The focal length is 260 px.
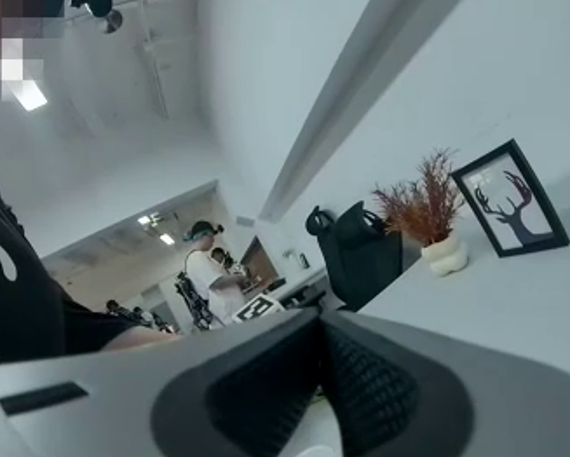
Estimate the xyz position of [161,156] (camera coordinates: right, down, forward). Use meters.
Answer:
(-1.448, -0.795, 2.900)

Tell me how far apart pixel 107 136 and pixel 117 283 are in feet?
8.386

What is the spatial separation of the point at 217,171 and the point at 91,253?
3040 mm

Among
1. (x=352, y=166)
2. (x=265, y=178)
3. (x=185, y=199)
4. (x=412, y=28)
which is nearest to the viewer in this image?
(x=412, y=28)

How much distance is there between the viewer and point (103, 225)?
2647 millimetres

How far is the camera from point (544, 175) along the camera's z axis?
0.494 meters

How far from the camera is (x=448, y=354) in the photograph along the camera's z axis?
7.0 centimetres

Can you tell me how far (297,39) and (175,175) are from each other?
237.6 centimetres

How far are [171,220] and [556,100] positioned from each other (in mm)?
5036

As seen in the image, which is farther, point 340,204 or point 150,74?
point 150,74

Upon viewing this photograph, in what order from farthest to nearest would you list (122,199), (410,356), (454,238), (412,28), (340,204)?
(122,199), (340,204), (412,28), (454,238), (410,356)

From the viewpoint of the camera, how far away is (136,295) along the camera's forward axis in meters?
4.279

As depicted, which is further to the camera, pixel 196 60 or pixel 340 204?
pixel 196 60

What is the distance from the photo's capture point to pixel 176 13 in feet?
5.589

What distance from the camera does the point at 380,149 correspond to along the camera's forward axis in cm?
103.2

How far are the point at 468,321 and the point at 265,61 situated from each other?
1397mm

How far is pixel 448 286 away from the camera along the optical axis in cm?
48.6

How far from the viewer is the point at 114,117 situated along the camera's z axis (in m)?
2.667

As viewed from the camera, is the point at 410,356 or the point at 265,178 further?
the point at 265,178

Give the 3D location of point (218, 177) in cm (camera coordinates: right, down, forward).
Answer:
(-76.7, -57.4, 298.4)

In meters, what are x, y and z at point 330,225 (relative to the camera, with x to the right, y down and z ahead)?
(0.290, -0.014, 1.690)

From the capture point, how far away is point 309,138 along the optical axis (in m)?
1.391

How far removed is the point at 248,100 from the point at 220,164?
1493 mm
